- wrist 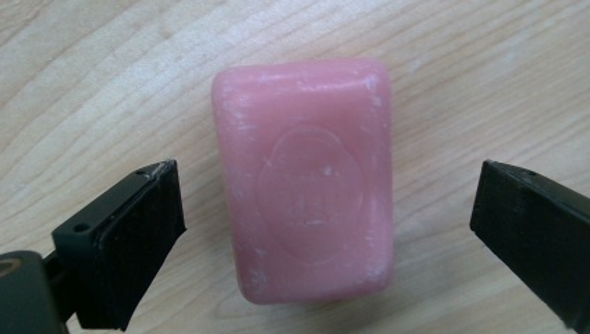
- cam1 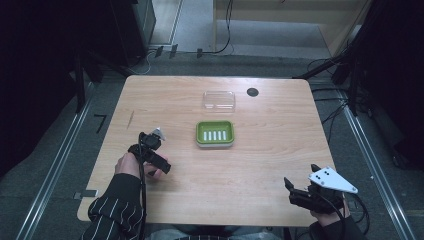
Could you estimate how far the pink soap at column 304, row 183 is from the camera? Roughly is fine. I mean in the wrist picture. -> roughly 89 millimetres
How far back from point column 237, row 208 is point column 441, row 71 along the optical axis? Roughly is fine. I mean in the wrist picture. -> roughly 22 millimetres
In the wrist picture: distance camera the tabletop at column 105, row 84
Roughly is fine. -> roughly 109 millimetres
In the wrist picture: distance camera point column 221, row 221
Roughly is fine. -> roughly 122 millimetres
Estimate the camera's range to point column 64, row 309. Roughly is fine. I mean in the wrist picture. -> roughly 58 millimetres
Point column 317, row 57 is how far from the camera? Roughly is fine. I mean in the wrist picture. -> roughly 110 millimetres
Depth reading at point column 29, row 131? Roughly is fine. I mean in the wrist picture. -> roughly 112 millimetres
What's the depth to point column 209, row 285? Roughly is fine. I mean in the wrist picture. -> roughly 128 millimetres
